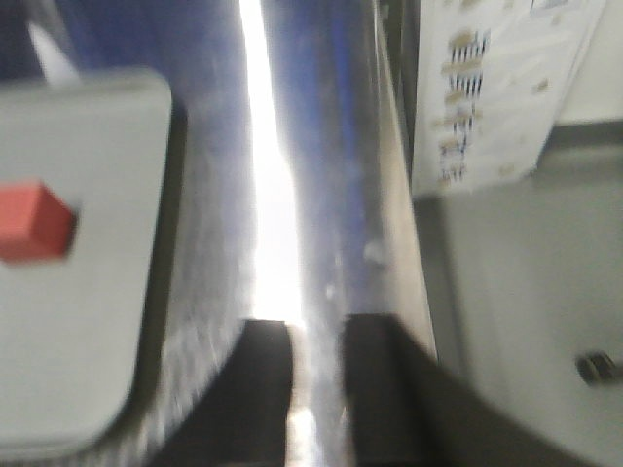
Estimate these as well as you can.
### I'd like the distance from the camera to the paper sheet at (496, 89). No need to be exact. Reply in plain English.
Maybe 37 inches.

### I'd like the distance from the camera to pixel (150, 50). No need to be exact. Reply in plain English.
Maybe 15 inches.

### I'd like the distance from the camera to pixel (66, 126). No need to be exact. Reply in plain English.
Maybe 14 inches.

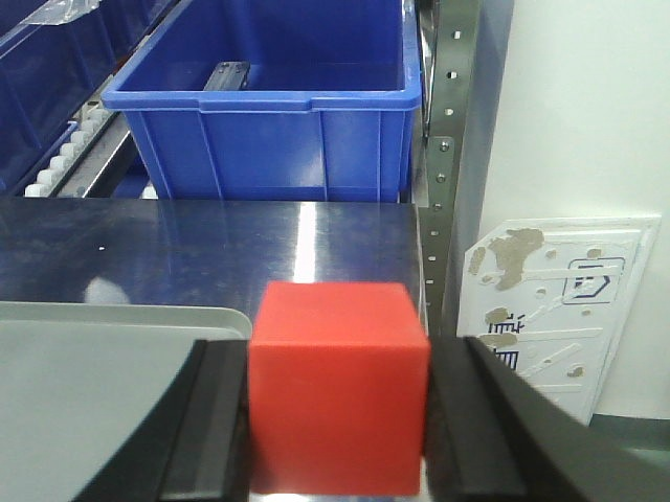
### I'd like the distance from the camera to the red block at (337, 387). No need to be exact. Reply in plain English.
Maybe 4 inches.

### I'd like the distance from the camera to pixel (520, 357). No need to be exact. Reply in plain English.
Maybe 40 inches.

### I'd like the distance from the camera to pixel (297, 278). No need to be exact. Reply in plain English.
Maybe 20 inches.

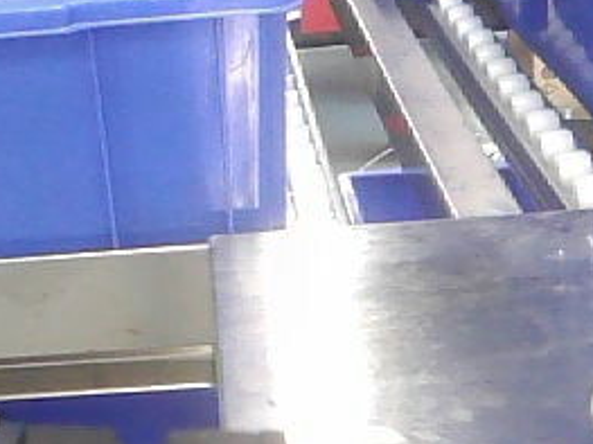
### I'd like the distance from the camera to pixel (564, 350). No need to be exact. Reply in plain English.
Maybe 19 inches.

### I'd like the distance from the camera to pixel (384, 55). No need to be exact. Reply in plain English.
Maybe 34 inches.

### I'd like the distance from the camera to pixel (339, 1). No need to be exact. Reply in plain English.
Maybe 41 inches.

